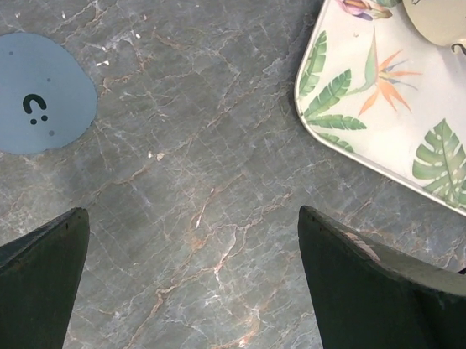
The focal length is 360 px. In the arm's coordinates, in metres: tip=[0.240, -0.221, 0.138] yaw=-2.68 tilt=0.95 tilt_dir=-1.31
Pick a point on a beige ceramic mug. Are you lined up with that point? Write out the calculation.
Beige ceramic mug: pixel (463, 1)
Where the gripper would land if lowered vertically: (147, 202)
Error right in the image ≈ 0.251 m
Error up in the image ≈ 0.162 m
Image right, in the arm's axes = (cos(yaw), sin(yaw)) = (cos(-2.68), sin(-2.68)) = (-0.895, -0.445)
Image up, in the arm's axes = (-sin(yaw), cos(yaw)) = (0.445, -0.895)
Move = error right × image right + error up × image up = 0.251 × (-0.895, -0.445) + 0.162 × (0.445, -0.895) = (-0.153, -0.257) m
Target = tip + move = (0.240, -0.221) + (-0.153, -0.257) = (0.087, -0.478) m
Distance to move = √((-0.153)² + (-0.257)²) = 0.299 m
Lined up (within 0.02 m)? 0.299 ≥ 0.02, so no
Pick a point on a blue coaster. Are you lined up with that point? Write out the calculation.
Blue coaster: pixel (23, 84)
Where the gripper would land if lowered vertically: (147, 202)
Error right in the image ≈ -0.086 m
Error up in the image ≈ 0.082 m
Image right, in the arm's axes = (cos(yaw), sin(yaw)) = (cos(-2.68), sin(-2.68)) = (-0.895, -0.445)
Image up, in the arm's axes = (-sin(yaw), cos(yaw)) = (0.445, -0.895)
Move = error right × image right + error up × image up = -0.086 × (-0.895, -0.445) + 0.082 × (0.445, -0.895) = (0.113, -0.035) m
Target = tip + move = (0.240, -0.221) + (0.113, -0.035) = (0.353, -0.256) m
Distance to move = √(0.113² + (-0.035)²) = 0.118 m
Lined up (within 0.02 m)? 0.118 ≥ 0.02, so no
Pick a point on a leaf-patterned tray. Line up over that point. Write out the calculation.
Leaf-patterned tray: pixel (399, 106)
Where the gripper would land if lowered vertically: (147, 202)
Error right in the image ≈ 0.230 m
Error up in the image ≈ 0.085 m
Image right, in the arm's axes = (cos(yaw), sin(yaw)) = (cos(-2.68), sin(-2.68)) = (-0.895, -0.445)
Image up, in the arm's axes = (-sin(yaw), cos(yaw)) = (0.445, -0.895)
Move = error right × image right + error up × image up = 0.230 × (-0.895, -0.445) + 0.085 × (0.445, -0.895) = (-0.168, -0.178) m
Target = tip + move = (0.240, -0.221) + (-0.168, -0.178) = (0.072, -0.399) m
Distance to move = √((-0.168)² + (-0.178)²) = 0.245 m
Lined up to begin with (within 0.02 m)? 0.245 ≥ 0.02, so no
